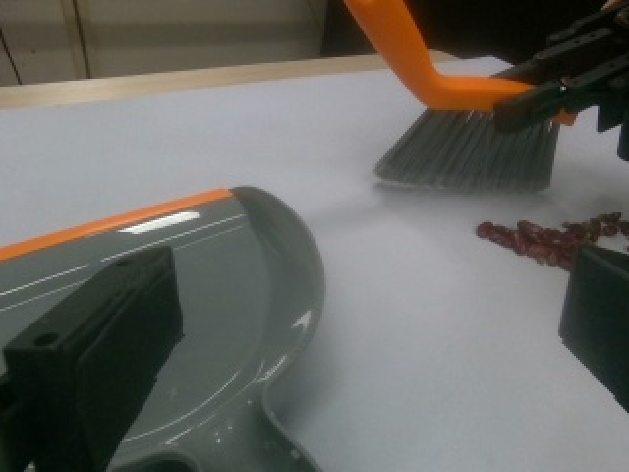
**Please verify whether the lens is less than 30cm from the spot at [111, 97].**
no

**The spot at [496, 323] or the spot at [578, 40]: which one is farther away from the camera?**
the spot at [578, 40]

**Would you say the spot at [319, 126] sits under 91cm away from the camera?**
yes

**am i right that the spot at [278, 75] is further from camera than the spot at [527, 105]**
yes

